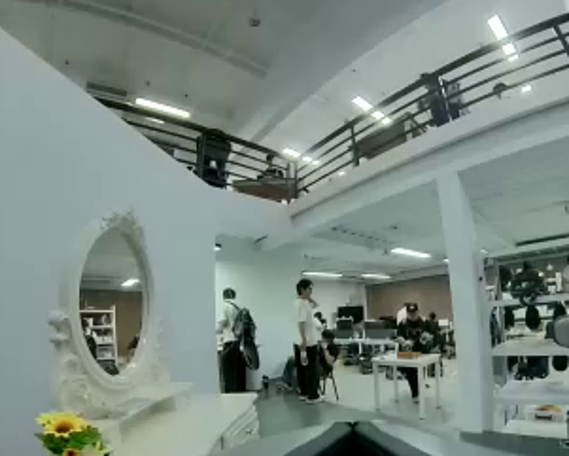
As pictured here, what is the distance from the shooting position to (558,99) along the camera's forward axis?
1.420 meters

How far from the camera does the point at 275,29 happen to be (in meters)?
4.378

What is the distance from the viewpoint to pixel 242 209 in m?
3.563

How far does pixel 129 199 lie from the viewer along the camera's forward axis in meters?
1.477

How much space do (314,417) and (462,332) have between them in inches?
69.90

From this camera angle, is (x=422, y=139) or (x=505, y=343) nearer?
(x=505, y=343)

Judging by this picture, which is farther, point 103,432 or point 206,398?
point 206,398

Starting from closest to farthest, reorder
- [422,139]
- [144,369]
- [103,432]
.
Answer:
[103,432], [144,369], [422,139]

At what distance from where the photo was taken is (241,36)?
454.1cm

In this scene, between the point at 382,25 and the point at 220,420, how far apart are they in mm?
4338

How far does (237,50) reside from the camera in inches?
188.33

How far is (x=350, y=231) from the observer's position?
442.3 centimetres

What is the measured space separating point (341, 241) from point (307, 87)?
2.484m

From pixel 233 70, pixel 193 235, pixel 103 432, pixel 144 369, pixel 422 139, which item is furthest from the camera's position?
pixel 233 70

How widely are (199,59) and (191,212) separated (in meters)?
4.360

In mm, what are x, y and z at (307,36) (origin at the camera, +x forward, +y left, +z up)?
(4319, -240, 3047)

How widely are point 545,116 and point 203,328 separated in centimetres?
272.7

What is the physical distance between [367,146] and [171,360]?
2964 millimetres

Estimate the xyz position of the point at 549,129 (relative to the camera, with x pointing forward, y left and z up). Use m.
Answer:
(1.517, -1.819, 0.826)

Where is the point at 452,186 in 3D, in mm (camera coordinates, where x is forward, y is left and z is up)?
(2101, -1347, 392)

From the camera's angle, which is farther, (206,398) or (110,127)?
(110,127)

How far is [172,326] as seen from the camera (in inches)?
54.04

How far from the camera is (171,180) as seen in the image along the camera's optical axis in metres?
1.671
